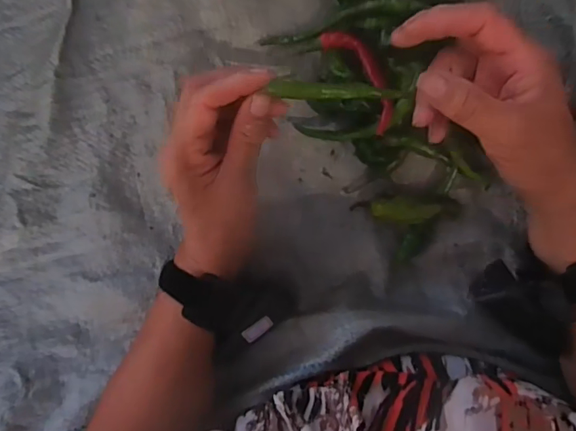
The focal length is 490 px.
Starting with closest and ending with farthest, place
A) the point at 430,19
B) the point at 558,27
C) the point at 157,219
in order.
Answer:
the point at 430,19 → the point at 558,27 → the point at 157,219

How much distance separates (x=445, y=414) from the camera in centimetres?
28.5

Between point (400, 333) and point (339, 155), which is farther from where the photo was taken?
point (339, 155)

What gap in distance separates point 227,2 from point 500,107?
0.741ft

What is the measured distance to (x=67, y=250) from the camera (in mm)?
429

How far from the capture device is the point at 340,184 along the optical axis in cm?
40.6

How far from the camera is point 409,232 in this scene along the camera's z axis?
1.273 feet

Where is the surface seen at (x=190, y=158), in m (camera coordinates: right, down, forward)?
(-0.060, -0.035, 0.301)

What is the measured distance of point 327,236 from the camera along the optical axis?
0.408 metres

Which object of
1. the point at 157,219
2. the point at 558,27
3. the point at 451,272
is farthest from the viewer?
the point at 157,219

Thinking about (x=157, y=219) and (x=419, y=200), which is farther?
(x=157, y=219)

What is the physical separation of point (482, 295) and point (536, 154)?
0.317ft

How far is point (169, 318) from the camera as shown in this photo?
346 millimetres

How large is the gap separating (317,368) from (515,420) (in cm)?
13.8

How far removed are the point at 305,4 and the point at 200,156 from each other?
0.166 m

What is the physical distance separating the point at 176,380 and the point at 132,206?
154mm

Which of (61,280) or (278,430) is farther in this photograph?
(61,280)

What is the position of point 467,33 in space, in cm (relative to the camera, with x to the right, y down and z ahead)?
(10.1, -10.3, 27.7)

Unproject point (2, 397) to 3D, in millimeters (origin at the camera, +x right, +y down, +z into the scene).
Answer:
(-232, 148, 401)

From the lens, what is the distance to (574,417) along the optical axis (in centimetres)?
28.5

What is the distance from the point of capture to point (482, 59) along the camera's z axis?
312 millimetres

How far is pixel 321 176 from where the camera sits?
0.407 metres

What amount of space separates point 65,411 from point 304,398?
7.83 inches
